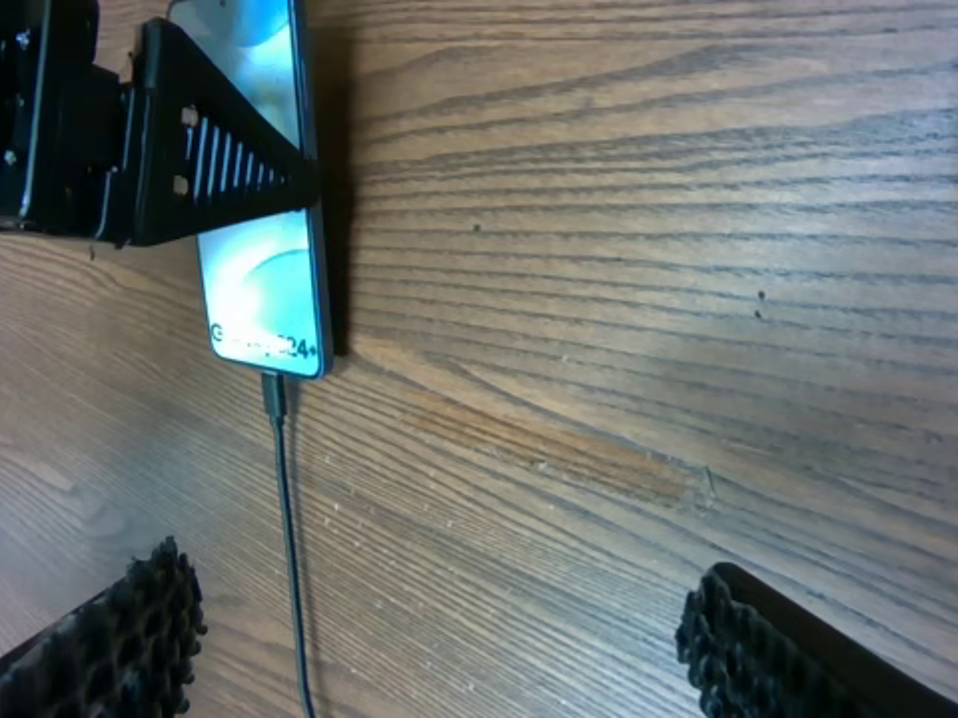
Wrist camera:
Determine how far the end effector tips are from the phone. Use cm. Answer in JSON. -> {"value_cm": 21.2}
